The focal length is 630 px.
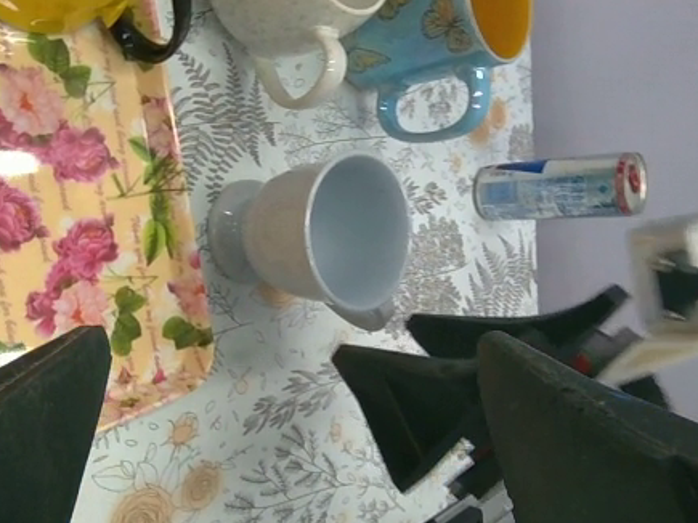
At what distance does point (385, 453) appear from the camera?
0.30 m

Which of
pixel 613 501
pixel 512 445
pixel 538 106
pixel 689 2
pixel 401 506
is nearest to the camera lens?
pixel 613 501

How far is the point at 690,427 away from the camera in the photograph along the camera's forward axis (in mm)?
92

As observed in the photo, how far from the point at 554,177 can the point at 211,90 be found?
1.014ft

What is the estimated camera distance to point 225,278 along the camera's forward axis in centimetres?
38.4

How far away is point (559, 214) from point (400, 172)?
0.482ft

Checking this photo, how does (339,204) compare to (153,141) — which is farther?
(339,204)

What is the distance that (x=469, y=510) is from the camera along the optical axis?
1.959 feet

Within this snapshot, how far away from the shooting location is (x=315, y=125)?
0.44 metres

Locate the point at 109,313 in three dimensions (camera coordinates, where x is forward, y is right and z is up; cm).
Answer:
(32.1, -12.6, -2.7)

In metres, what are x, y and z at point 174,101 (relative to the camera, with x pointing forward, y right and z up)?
(0.354, -0.100, 0.091)

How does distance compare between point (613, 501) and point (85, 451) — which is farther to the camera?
point (85, 451)

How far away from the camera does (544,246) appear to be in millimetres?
723

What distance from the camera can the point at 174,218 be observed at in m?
0.34

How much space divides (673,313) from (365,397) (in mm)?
143

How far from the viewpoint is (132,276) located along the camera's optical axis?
0.33 metres

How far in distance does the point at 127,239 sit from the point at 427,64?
0.724 feet

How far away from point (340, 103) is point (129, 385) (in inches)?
9.83

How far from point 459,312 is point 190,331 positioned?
0.30 meters

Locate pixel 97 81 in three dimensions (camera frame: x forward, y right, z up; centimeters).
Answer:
(31.4, -13.0, 9.3)

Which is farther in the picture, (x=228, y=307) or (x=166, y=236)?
(x=228, y=307)

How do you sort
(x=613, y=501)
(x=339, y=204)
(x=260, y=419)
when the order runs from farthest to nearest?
(x=260, y=419), (x=339, y=204), (x=613, y=501)

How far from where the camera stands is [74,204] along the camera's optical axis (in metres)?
0.30
